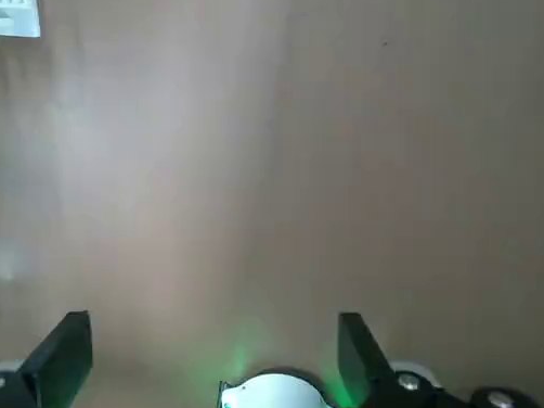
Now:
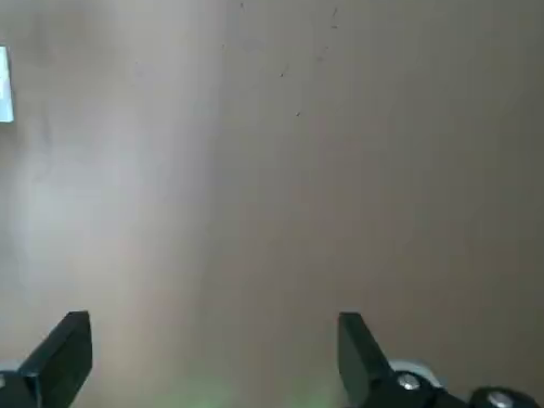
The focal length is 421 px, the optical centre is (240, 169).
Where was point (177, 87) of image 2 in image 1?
[235, 0]
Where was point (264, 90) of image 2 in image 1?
[344, 8]
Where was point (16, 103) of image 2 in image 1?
[44, 15]
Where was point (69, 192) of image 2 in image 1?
[106, 122]
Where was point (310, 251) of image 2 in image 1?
[377, 203]
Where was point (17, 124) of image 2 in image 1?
[45, 40]
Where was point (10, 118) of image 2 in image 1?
[37, 33]
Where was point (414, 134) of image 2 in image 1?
[527, 72]
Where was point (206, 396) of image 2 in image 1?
[247, 341]
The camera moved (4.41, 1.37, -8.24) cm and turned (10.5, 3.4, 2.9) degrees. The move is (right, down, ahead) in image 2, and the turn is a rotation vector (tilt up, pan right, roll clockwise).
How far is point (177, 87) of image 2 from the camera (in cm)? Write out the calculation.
In image 1: (235, 0)
Lens distortion: small
With the camera's turn undone = (235, 0) rotated by (-10.5, -3.4, -2.9) degrees = (205, 85)
Parallax in x = 205 - 177 = 28 px
Pixels from centre = 205 - 240 = -35 px
Depth = (focal length * move right - pixels from centre * move ahead) / parallax = (421 * 4.41 - (-35) * (-8.24)) / 28 = (1856.61 - 288.4) / 28 = 1568.21 / 28 = 56.0 cm
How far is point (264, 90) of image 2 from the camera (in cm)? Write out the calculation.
In image 1: (344, 8)
Lens distortion: small
With the camera's turn undone = (344, 8) rotated by (-10.5, -3.4, -2.9) degrees = (307, 89)
Parallax in x = 307 - 264 = 43 px
Pixels from centre = 307 - 240 = 67 px
Depth = (focal length * move right - pixels from centre * move ahead) / parallax = (421 * 4.41 - 67 * (-8.24)) / 43 = (1856.61 - (-552.08)) / 43 = 2408.69 / 43 = 56.0 cm
